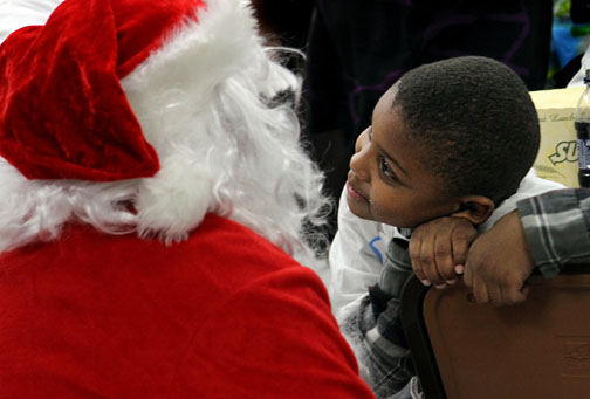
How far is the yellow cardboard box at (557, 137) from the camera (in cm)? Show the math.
Edge pixels: (573, 87), (567, 187)
Physical size ≈ 12.8 cm
Size in the image = √((573 − 567)² + (187 − 87)²) = 100 px
Focal length ≈ 2030 px
Distance = focal length × physical size / size in the image = 2030 × 12.8 / 100 = 259.8 cm
